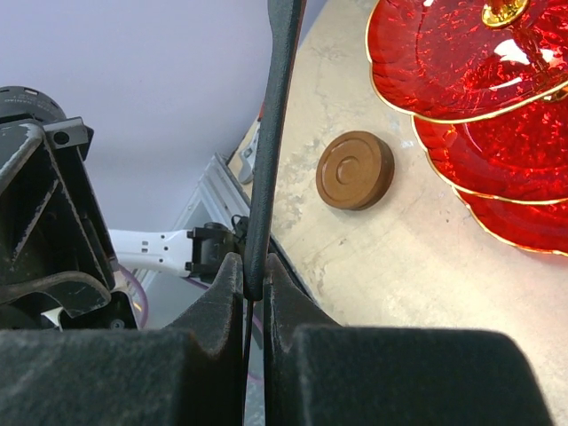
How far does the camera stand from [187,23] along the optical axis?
0.64 meters

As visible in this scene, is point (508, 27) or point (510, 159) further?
point (510, 159)

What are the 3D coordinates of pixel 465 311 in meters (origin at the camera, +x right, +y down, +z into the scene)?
(0.194, 0.105, 0.422)

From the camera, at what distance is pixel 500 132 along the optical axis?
0.31m

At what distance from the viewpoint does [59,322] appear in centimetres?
18.9

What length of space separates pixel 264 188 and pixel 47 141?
0.10 m

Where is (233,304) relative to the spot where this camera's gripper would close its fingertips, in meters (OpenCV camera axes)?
(-0.001, 0.004, -0.058)

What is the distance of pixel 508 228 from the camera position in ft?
1.24

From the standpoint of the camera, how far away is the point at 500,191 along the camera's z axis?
288 mm

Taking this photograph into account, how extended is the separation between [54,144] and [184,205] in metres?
0.75

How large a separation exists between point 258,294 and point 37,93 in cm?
21.5

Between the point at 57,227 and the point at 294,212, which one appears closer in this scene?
the point at 57,227

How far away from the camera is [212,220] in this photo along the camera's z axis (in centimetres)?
79.7

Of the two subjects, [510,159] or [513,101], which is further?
[510,159]

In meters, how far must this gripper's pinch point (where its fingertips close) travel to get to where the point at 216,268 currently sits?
0.41

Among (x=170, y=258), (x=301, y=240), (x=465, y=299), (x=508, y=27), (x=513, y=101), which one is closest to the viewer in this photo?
(x=513, y=101)

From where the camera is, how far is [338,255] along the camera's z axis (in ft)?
1.83

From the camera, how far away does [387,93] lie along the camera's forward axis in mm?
252

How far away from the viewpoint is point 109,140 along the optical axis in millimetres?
719

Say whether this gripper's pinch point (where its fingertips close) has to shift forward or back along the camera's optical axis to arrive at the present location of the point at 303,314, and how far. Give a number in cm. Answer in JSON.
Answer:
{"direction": "back", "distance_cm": 6.4}

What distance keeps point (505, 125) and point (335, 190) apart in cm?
25.9

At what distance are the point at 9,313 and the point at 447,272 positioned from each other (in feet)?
1.38

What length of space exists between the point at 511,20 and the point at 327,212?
15.29 inches

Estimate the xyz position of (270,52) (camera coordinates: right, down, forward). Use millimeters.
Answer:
(-27, -305, 737)

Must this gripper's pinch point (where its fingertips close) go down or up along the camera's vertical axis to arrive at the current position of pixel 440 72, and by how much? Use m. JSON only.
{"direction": "up", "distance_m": 0.101}

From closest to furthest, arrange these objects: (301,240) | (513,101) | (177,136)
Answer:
(513,101), (301,240), (177,136)

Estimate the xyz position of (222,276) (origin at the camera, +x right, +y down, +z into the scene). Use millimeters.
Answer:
(-18, 19, 112)
